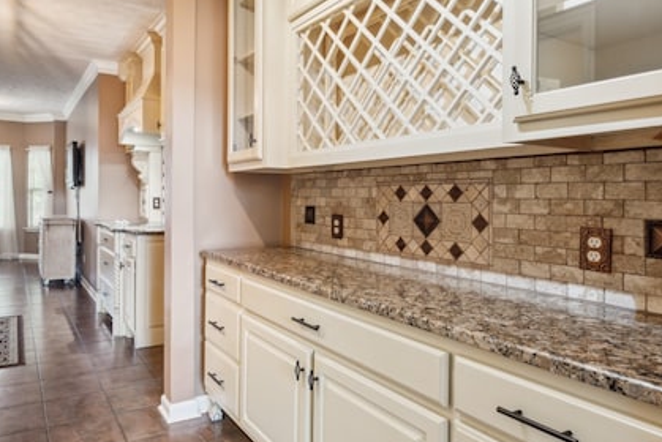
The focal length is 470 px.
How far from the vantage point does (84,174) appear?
5868 millimetres

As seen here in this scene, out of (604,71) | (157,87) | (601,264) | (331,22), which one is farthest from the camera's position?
(157,87)

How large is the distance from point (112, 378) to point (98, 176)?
2.84 metres

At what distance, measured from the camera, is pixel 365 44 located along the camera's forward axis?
192cm

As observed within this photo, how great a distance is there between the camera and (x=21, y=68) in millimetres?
4846

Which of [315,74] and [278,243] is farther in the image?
[278,243]

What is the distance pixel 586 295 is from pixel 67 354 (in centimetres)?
329

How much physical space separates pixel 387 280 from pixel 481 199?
0.43m

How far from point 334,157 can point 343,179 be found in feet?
1.44

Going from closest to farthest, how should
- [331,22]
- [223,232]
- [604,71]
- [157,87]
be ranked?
1. [604,71]
2. [331,22]
3. [223,232]
4. [157,87]

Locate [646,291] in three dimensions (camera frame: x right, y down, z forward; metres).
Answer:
(0.80, 0.18, 1.35)

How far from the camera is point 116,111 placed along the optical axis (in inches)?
200

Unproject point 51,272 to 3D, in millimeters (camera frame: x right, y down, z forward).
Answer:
(-3491, 646, 5432)

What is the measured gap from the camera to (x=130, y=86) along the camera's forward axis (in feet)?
15.4

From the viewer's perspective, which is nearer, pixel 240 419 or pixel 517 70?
pixel 517 70

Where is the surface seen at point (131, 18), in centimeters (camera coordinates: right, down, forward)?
(-166, -169, 362)

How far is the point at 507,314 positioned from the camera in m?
1.27

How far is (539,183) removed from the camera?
1580 millimetres

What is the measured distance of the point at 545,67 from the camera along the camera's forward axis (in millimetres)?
1194

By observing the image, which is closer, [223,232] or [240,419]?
[240,419]

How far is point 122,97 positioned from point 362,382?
487cm

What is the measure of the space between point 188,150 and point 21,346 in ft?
7.65

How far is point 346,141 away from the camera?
1.84 metres
